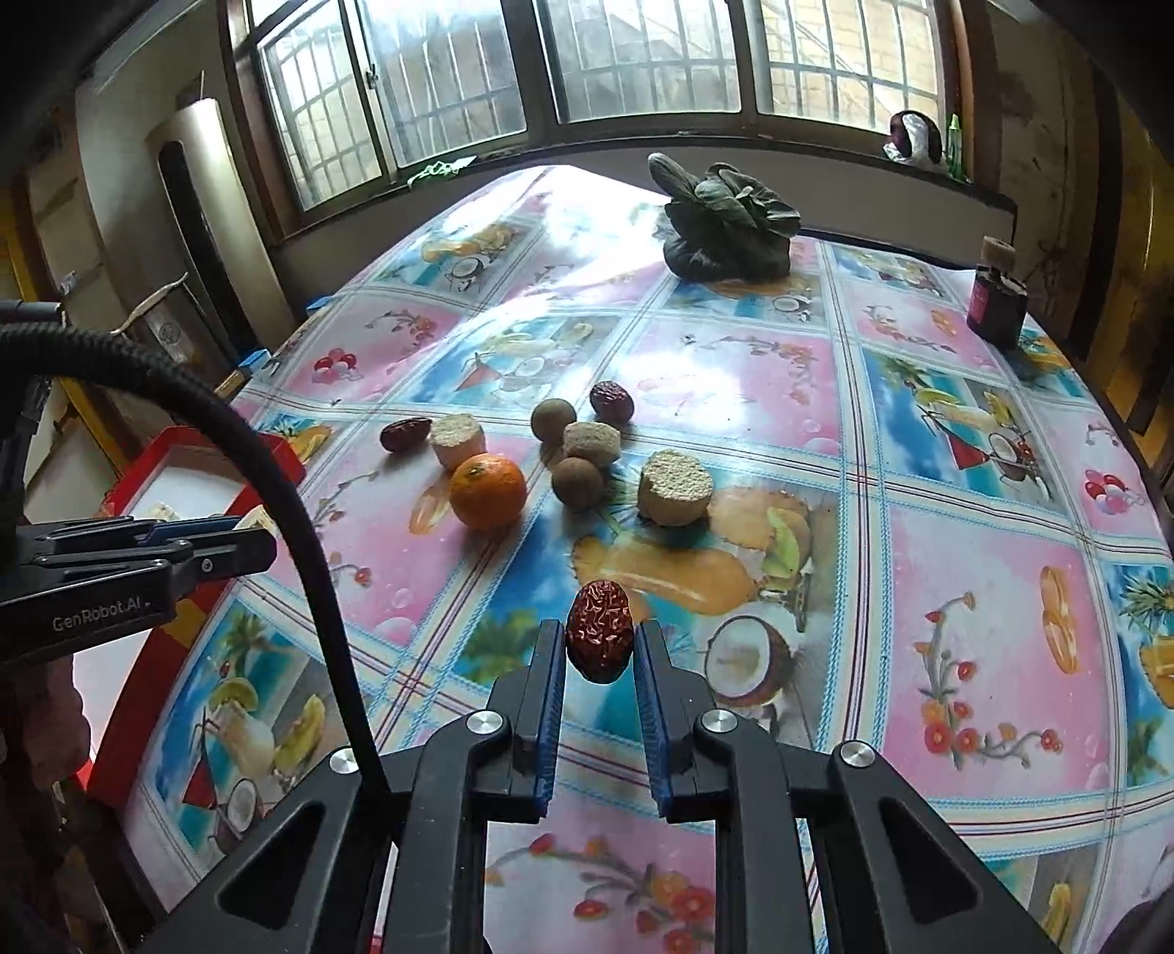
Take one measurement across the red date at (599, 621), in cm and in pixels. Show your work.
Physical size: about 3.1 cm
Edge pixels: (599, 580), (599, 684)
Size in the image = 684 - 580 = 104 px
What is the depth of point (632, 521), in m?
0.188
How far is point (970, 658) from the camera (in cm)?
12.0
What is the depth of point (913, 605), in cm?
14.0
